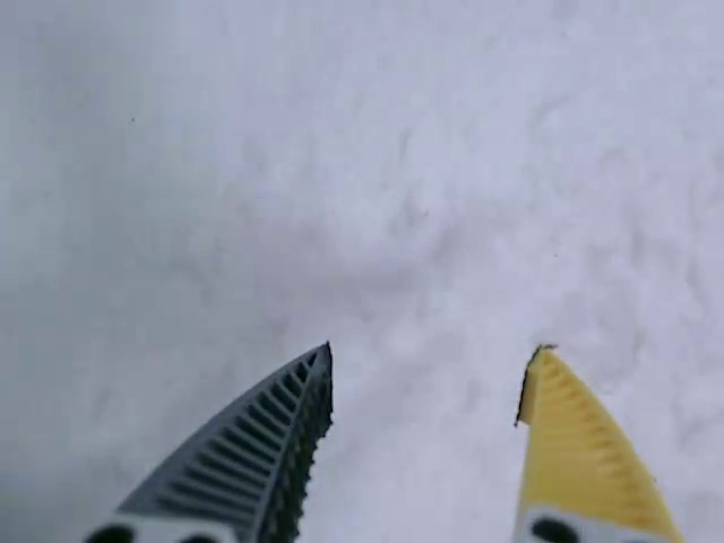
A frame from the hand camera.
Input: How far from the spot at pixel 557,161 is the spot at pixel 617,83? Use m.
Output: 0.03 metres.
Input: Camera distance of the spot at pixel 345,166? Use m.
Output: 0.17 metres.
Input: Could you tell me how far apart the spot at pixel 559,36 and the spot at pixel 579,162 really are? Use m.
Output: 0.04 metres.
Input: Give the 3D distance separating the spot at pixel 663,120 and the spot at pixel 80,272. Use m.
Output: 0.19 metres.
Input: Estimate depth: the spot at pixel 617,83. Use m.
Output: 0.17 metres.
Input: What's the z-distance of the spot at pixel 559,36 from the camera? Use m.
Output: 0.17 metres.
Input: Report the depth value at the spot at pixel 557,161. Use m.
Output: 0.17 metres.
